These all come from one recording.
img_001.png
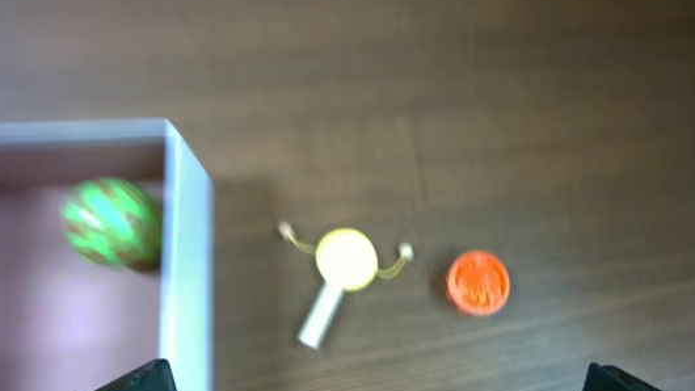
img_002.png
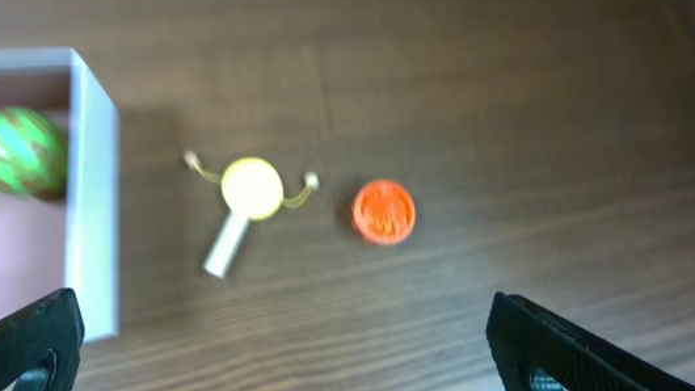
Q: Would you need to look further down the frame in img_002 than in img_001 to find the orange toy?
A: No.
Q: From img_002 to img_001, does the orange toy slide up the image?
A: No.
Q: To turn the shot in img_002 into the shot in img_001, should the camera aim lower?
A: No.
